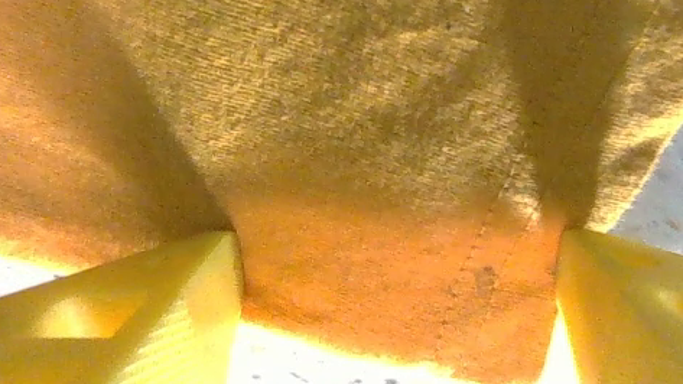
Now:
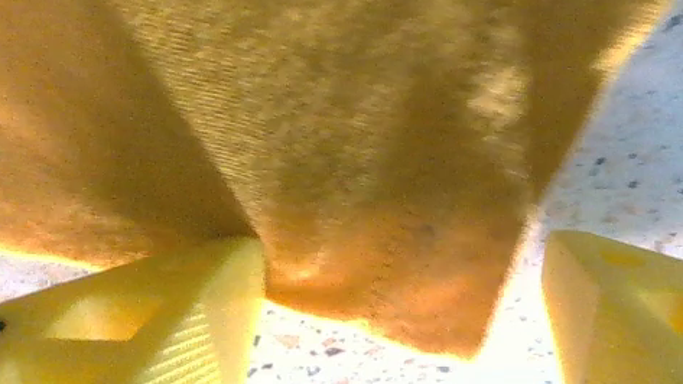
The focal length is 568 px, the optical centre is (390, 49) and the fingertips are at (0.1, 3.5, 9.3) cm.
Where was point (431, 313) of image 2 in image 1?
[498, 347]
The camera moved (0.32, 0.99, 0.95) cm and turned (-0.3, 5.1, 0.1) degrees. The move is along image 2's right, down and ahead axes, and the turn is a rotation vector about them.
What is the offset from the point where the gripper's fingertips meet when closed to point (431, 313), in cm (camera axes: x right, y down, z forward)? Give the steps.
Match in image 1: (498, 347)
Lens distortion: small
With the camera's turn undone = (498, 347) rotated by (0.3, -5.1, -0.1) degrees = (447, 339)
Shift in y = 339 - 313 = 26 px
Pixels from centre = 339 - 49 = 290 px
Depth = (focal length * move down - pixels from centre * move ahead) / shift = (568 * 0.99 - 290 * 0.95) / 26 = (562.32 - 275.5) / 26 = 286.82 / 26 = 11.0 cm
Right of the camera = (x - centre x) * depth / focal length = (431 - 390) * 11.0 / 568 = 0.8 cm
Down from the camera = (y - centre y) * depth / focal length = (313 - 49) * 11.0 / 568 = 5.1 cm
Offset = (right, down, depth) - fingertips = (0.8, 5.1, 11.0) - (0.1, 3.5, 9.3) = (0.7, 1.6, 1.7) cm
Between the fingers? no
